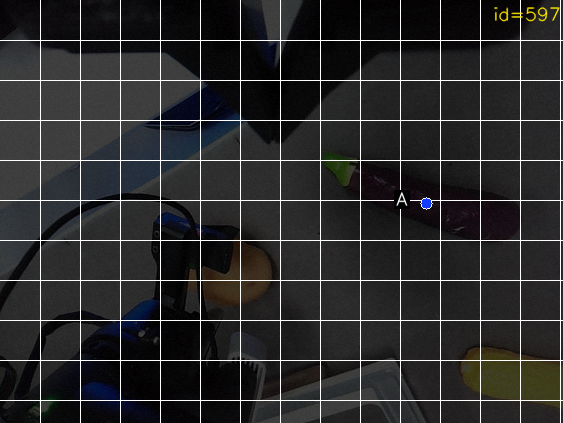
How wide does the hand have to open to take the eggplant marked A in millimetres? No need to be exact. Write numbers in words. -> Thirty-three millimetres
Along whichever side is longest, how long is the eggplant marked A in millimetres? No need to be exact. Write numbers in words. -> One hundred fifty-three millimetres
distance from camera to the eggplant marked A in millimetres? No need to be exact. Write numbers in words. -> Three hundred nineteen millimetres
